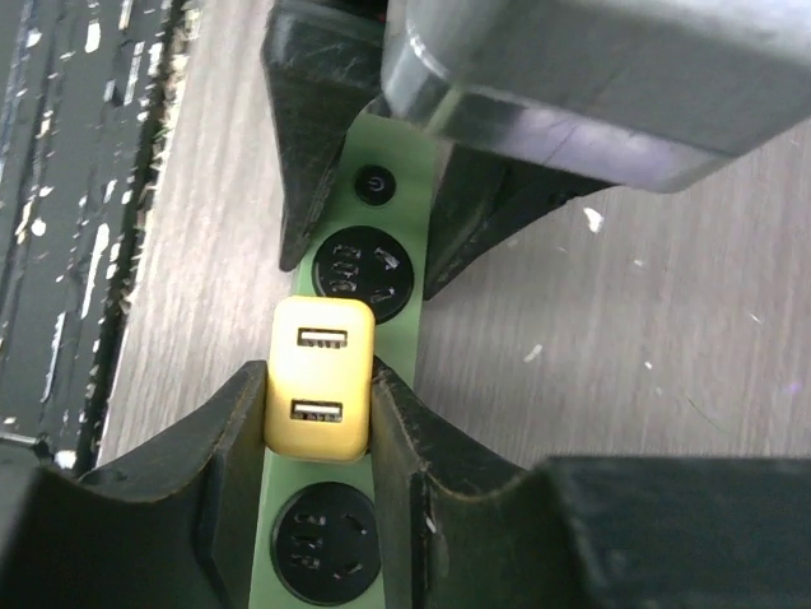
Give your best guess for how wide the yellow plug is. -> 24 millimeters
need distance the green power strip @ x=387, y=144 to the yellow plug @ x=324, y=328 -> 94 millimeters
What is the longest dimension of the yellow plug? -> 38 millimeters
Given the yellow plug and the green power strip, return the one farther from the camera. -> the green power strip
